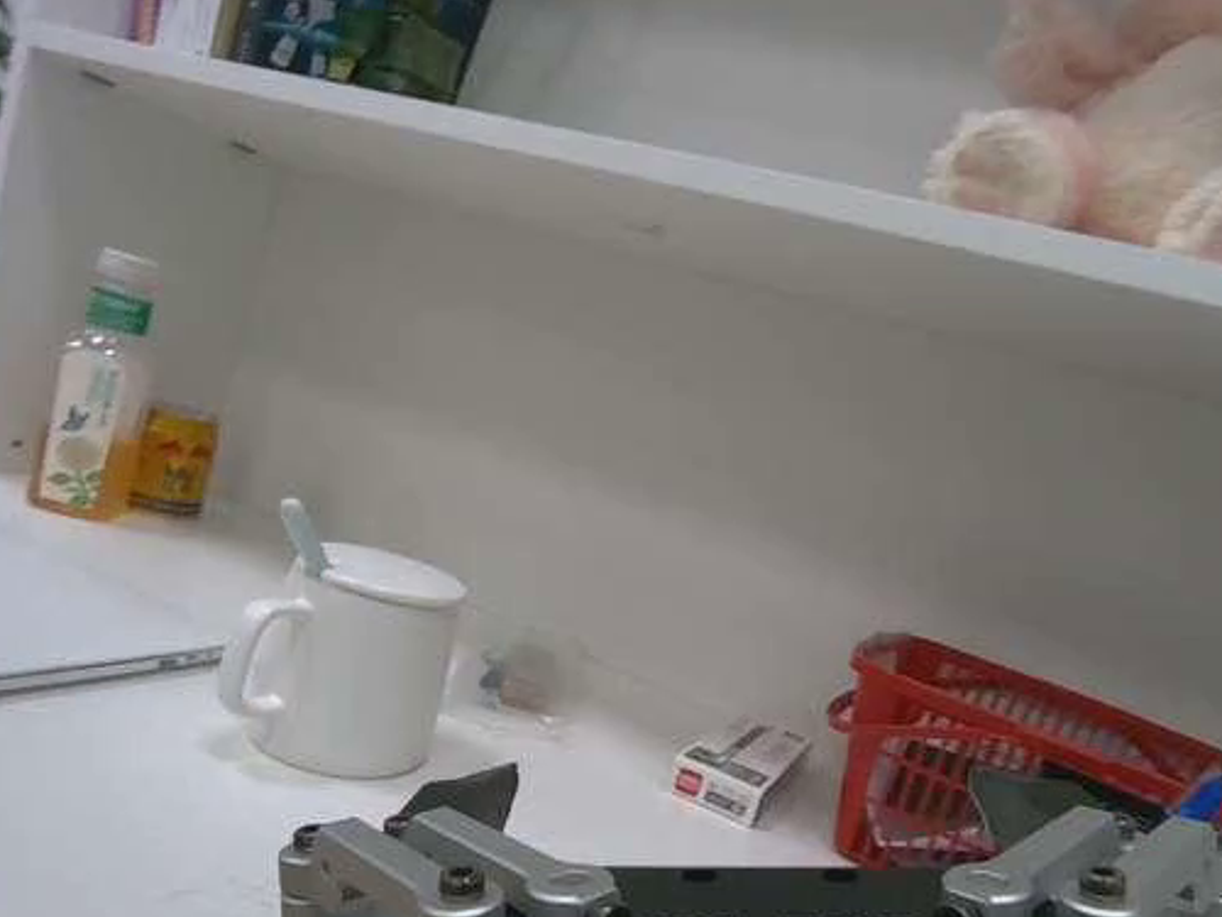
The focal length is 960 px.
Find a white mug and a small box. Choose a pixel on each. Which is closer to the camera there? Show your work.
White mug: at (355, 663), depth: about 44.9 cm
Small box: at (736, 769), depth: about 57.7 cm
Compare the depths: 44.9 < 57.7
Closer to the camera: white mug
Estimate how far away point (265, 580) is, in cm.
72.7
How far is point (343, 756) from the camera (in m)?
0.456
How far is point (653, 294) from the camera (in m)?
0.773
